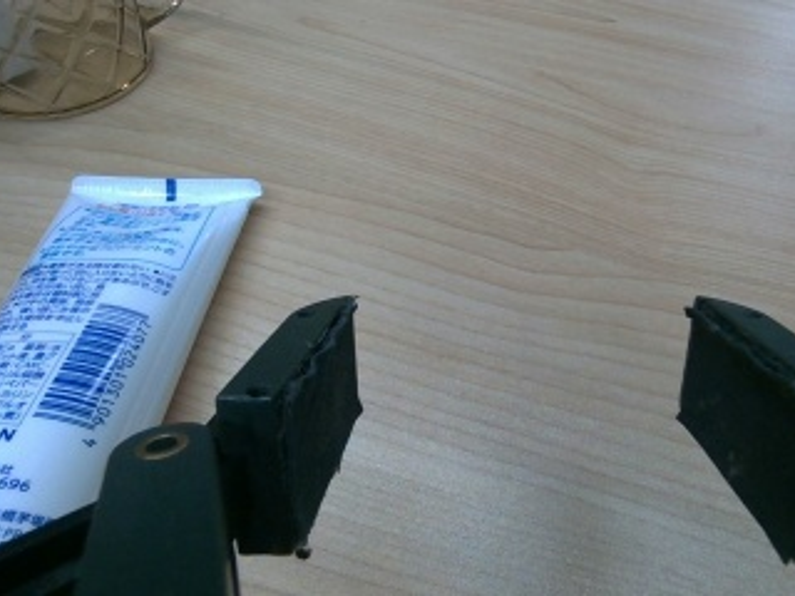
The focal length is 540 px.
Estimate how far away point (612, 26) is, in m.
0.263
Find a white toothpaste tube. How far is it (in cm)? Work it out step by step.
Location: (63, 386)
Edges: (0, 311), (166, 412)
Size in the image = sqrt((166 - 0)^2 + (412 - 311)^2) = 194 px
Actual size ≈ 4.5 cm
Distance from the camera = focal length * actual size / size in the image = 540 * 4.5 / 194 = 12.5 cm
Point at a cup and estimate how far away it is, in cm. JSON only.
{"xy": [48, 55], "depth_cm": 19.4}
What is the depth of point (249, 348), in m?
0.155
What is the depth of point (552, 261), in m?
0.179
